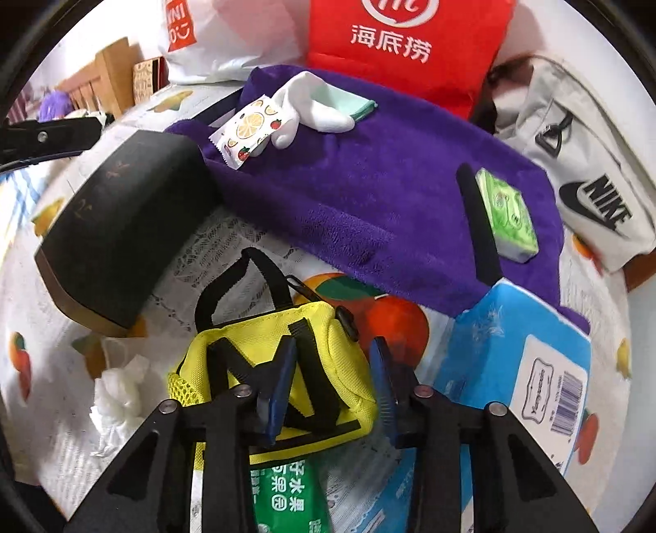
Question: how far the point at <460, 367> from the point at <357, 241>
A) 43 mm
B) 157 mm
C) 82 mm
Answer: C) 82 mm

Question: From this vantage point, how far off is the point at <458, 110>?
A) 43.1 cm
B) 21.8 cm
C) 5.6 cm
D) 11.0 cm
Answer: B) 21.8 cm

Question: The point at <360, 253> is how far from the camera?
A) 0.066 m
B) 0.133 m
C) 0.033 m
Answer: B) 0.133 m

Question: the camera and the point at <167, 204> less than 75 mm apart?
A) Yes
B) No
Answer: B) No

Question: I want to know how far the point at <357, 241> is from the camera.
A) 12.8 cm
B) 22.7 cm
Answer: A) 12.8 cm

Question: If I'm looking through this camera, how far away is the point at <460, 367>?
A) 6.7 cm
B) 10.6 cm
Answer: B) 10.6 cm

